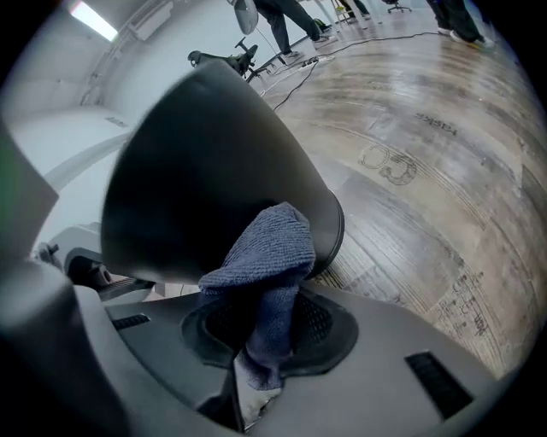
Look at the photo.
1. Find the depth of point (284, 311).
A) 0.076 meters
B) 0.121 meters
A
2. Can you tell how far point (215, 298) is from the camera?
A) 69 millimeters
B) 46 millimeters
A
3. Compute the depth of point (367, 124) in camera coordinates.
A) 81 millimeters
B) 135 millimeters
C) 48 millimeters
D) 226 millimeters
D
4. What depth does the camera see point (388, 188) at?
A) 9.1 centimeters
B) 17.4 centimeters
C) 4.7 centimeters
B
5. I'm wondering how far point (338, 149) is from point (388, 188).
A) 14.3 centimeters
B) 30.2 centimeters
A
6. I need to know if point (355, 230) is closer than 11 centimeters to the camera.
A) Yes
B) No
B
